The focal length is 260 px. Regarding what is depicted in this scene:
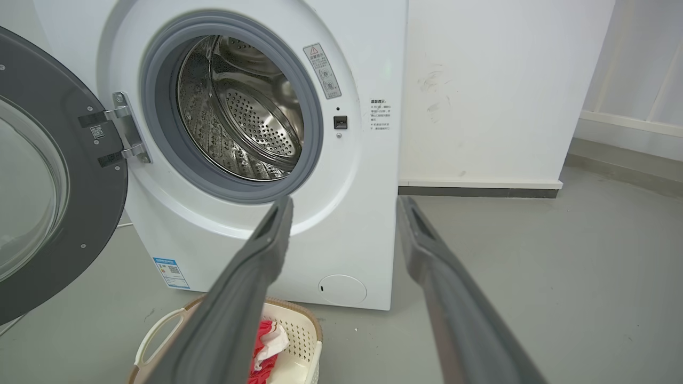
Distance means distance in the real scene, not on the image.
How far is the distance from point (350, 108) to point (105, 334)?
0.82m

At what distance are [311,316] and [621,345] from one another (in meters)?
0.69

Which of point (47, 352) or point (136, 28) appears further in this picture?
point (47, 352)

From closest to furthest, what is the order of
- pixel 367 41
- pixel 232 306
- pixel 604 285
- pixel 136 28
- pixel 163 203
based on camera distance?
pixel 232 306 → pixel 367 41 → pixel 136 28 → pixel 163 203 → pixel 604 285

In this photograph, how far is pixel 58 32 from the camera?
41.9 centimetres

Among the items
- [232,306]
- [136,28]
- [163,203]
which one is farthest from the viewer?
[163,203]

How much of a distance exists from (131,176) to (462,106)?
3.271 feet

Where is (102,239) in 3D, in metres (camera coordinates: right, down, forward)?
(-0.447, 0.097, 0.488)

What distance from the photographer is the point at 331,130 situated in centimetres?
44.9

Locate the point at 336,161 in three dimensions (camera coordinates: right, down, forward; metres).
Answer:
(-0.004, -0.048, 0.475)

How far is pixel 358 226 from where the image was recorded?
0.51 meters

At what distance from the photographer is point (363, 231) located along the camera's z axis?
0.52m

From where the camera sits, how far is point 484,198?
1.08 metres

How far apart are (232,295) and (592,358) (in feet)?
2.62

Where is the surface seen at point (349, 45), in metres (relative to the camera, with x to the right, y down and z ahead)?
(0.015, -0.198, 0.365)

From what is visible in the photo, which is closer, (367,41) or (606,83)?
(367,41)

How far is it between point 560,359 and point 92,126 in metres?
1.01

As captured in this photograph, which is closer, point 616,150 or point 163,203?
point 163,203

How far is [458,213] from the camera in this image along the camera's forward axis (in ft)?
3.30

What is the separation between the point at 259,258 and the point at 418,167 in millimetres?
1053

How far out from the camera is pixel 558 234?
34.08 inches

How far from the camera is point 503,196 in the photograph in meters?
1.07

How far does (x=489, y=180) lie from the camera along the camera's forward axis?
1.04 meters
